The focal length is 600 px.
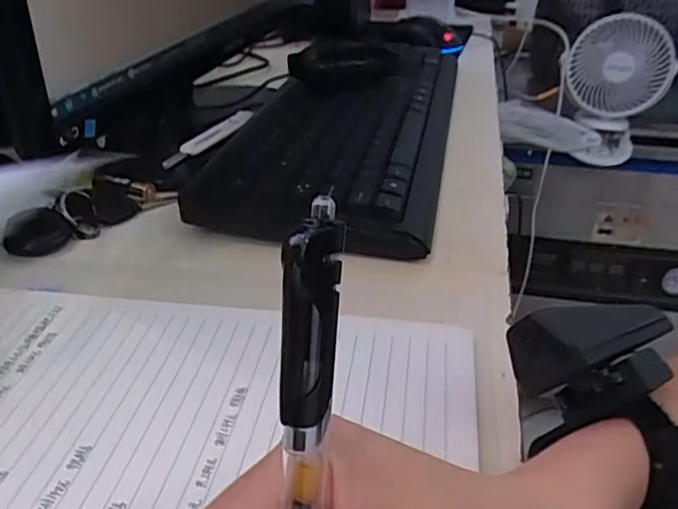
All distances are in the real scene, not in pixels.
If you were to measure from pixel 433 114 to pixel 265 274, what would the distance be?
0.919 feet

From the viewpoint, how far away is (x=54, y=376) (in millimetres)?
280

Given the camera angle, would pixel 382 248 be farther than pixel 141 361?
Yes

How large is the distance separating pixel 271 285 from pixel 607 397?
0.617ft

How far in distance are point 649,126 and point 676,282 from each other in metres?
0.331

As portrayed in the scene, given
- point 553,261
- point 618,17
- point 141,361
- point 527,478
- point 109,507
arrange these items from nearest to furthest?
1. point 527,478
2. point 109,507
3. point 141,361
4. point 618,17
5. point 553,261

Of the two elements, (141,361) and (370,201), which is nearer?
(141,361)

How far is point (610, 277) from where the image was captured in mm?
1105

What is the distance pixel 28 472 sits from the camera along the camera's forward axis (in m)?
0.236

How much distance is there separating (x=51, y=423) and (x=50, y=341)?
0.059 meters

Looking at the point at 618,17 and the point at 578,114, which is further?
the point at 578,114

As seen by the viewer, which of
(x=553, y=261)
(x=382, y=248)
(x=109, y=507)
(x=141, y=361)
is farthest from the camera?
(x=553, y=261)

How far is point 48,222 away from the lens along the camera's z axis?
392mm

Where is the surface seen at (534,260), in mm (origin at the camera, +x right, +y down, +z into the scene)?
(365, 12, 1117)

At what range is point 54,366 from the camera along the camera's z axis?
28.6 cm

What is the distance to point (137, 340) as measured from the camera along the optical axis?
299 mm

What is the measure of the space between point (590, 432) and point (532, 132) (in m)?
0.541

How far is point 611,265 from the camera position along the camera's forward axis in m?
1.089

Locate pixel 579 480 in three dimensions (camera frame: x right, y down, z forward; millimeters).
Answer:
(78, 73, 194)

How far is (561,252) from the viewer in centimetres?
109.7

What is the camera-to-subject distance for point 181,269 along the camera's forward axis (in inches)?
14.44

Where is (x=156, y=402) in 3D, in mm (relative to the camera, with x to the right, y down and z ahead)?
(-81, 65, 267)

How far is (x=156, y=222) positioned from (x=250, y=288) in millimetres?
103
